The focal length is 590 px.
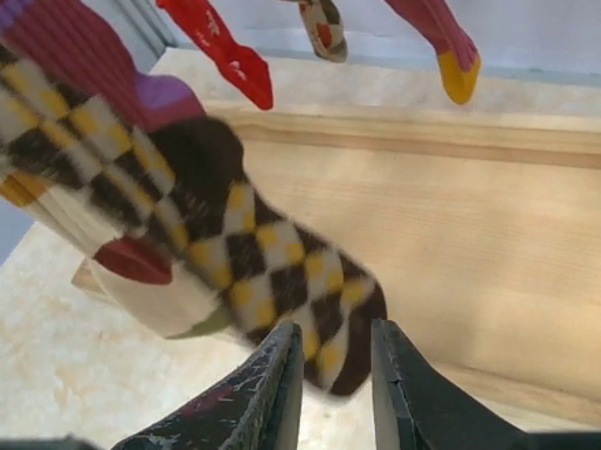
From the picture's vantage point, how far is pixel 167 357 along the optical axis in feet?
1.814

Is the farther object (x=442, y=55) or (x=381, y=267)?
(x=381, y=267)

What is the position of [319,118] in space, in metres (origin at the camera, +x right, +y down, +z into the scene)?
(0.020, -0.104, 0.588)

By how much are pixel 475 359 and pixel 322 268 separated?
6.90 inches

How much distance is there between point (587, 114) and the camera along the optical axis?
0.511 metres

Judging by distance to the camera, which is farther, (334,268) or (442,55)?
(442,55)

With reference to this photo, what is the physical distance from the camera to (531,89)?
55.5 cm

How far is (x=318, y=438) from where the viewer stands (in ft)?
1.472

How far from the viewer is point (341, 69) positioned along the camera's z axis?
682 mm

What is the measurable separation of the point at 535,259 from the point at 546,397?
114 millimetres

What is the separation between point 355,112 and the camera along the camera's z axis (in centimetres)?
57.1

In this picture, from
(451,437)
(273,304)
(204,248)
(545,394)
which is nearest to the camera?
(451,437)

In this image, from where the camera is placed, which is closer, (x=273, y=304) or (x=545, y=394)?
(x=273, y=304)

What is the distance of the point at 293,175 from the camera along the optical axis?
1.995 feet

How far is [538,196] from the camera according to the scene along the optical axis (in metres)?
0.478

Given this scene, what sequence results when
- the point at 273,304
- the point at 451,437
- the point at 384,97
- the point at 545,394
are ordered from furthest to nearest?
1. the point at 384,97
2. the point at 545,394
3. the point at 273,304
4. the point at 451,437

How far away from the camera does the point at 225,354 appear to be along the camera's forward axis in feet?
1.729

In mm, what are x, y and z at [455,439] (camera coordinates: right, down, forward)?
(19, 27, 72)

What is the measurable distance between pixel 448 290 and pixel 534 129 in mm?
150

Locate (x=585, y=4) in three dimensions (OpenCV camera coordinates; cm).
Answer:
(25.1, -19.4, 50.4)

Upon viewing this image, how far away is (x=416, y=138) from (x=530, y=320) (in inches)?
7.96

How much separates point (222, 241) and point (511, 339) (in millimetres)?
259

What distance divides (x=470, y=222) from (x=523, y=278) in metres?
0.071
